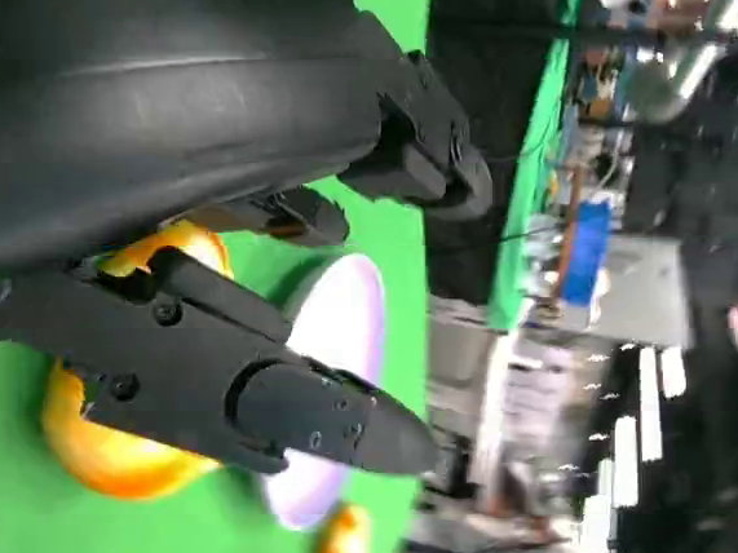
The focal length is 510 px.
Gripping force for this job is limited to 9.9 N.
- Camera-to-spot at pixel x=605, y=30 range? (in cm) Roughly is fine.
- Roughly 77 centimetres.
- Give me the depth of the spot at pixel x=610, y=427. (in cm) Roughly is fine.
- Roughly 468 centimetres.
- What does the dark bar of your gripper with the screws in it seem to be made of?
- Black plastic or metal
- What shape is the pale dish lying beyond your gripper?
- It looks round, appearing as an oval from this angle.
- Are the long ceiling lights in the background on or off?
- They appear to be on, glowing bright white.
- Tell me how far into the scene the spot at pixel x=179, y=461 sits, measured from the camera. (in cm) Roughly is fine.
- Roughly 20 centimetres.
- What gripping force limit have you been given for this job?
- The gripping force limit is 9.9 N.
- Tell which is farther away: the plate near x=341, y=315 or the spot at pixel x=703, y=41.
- The spot at pixel x=703, y=41.
